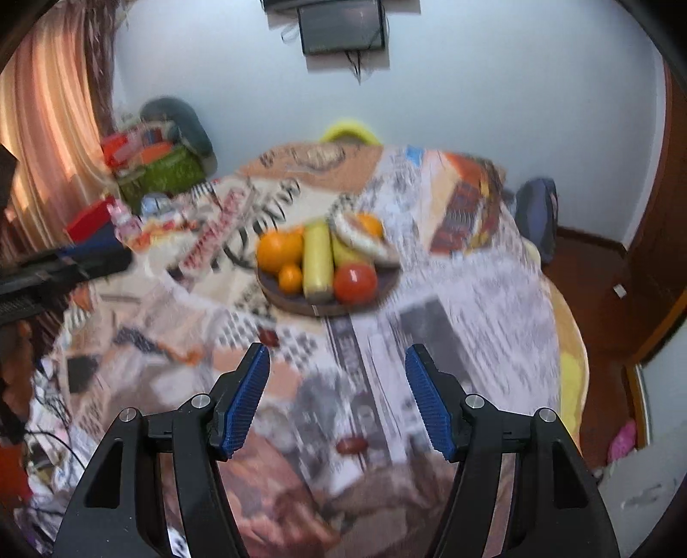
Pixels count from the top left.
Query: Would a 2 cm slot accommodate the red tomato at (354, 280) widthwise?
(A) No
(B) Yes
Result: (A) No
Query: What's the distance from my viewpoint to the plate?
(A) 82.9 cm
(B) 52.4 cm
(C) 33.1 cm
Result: (C) 33.1 cm
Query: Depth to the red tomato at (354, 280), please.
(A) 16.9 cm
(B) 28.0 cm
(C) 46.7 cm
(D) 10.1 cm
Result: (B) 28.0 cm
